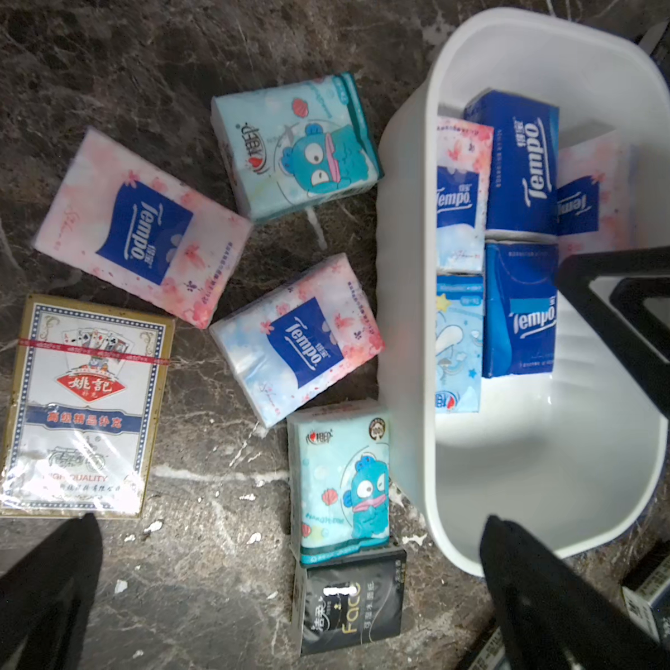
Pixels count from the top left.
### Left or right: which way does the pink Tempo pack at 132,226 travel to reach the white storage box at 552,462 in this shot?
right

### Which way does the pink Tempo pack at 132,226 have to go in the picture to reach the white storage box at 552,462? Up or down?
down

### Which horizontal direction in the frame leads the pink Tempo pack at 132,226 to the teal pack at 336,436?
right

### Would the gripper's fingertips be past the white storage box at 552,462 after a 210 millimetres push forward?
yes

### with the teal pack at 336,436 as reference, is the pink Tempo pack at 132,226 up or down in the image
up

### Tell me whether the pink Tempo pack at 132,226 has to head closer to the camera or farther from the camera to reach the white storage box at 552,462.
farther

